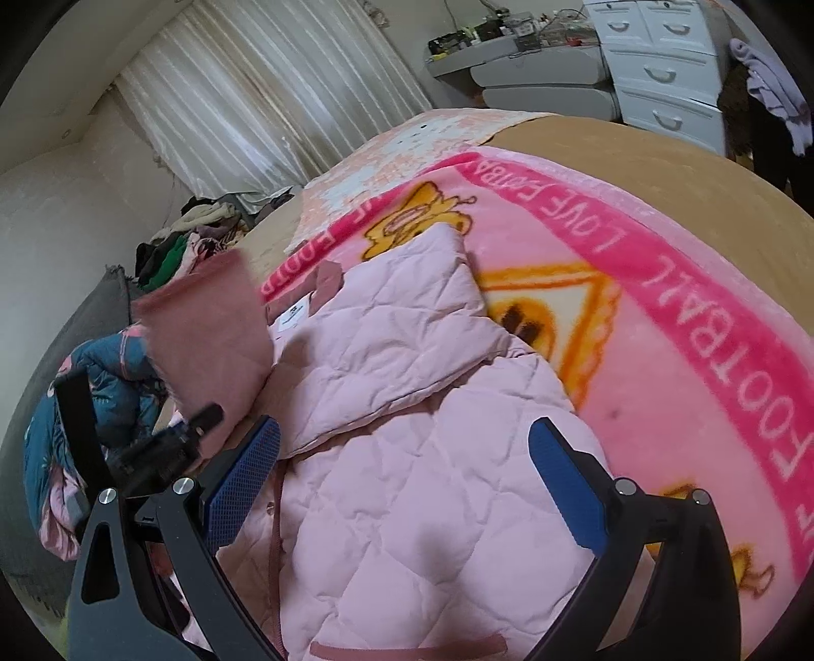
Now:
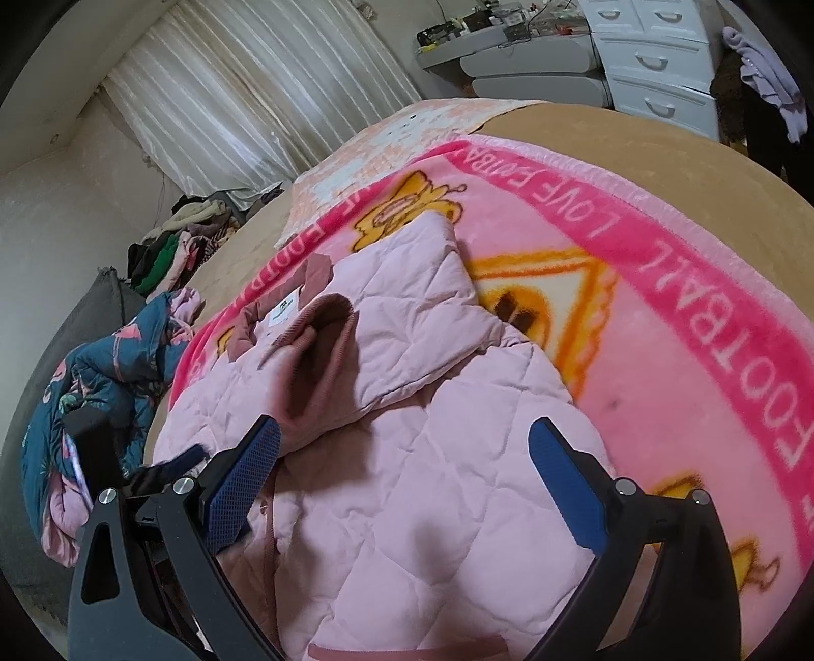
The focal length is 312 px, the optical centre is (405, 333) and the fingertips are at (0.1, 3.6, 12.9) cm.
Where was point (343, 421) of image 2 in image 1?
[352, 425]
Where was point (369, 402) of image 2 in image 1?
[378, 408]
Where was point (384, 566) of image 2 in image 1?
[389, 566]
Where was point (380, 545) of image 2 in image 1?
[386, 546]
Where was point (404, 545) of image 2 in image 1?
[410, 546]
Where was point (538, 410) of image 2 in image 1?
[540, 415]
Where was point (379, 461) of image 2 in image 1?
[386, 465]
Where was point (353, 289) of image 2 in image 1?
[364, 297]
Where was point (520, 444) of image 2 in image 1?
[522, 446]
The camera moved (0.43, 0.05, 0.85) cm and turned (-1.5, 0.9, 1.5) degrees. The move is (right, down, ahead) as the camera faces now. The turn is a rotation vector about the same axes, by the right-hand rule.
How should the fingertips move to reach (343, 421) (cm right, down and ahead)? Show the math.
Same point in image 1: (352, 425)
Lens distortion: small
Without the rotation = (352, 425) rotated by (1.5, -0.9, -1.5) degrees = (350, 418)
Disparity in x = 350 − 343 = 7 px, too small to triangulate
Depth ≈ 24.3 cm
Right of the camera ≈ -5.0 cm
Down from the camera ≈ 7.1 cm
From the fingertips = (right, down, depth) − fingertips = (-5.0, 7.1, 24.3) − (0.1, 3.6, 12.9) = (-5.1, 3.5, 11.4) cm
Between the fingers? no
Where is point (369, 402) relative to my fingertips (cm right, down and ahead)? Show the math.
Same point in image 1: (378, 408)
Lens distortion: small
Without the rotation = (378, 408) rotated by (1.5, -0.9, -1.5) degrees = (375, 400)
Disparity in x = 375 − 369 = 6 px, too small to triangulate
Depth ≈ 23.5 cm
Right of the camera = (x − centre x) × depth / focal length = (369 − 405) × 23.5 / 312 = -2.7 cm
Down from the camera = (y − centre y) × depth / focal length = (402 − 333) × 23.5 / 312 = 5.2 cm
From the fingertips = (right, down, depth) − fingertips = (-2.7, 5.2, 23.5) − (0.1, 3.6, 12.9) = (-2.8, 1.6, 10.6) cm
Between the fingers? no
